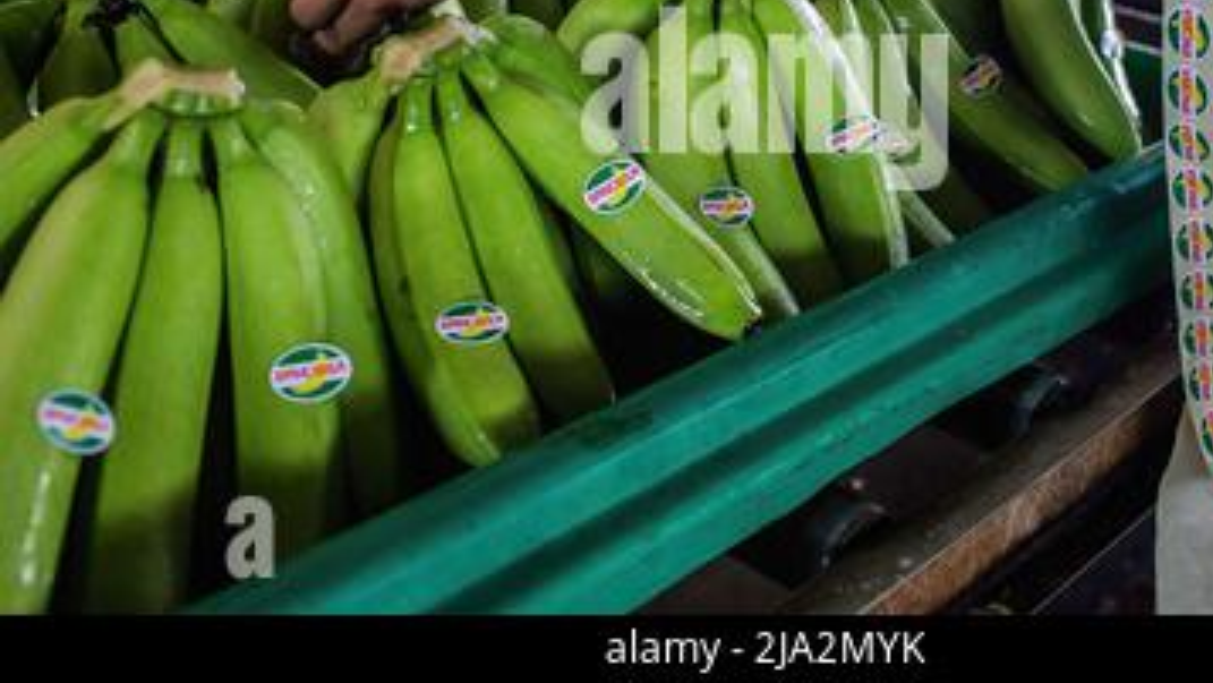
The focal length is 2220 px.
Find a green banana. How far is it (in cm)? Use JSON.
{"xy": [161, 395], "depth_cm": 86.3}
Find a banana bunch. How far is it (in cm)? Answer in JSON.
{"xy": [501, 225], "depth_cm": 95.8}
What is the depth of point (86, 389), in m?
0.844
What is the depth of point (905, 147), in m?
1.096
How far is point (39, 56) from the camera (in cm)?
104.6
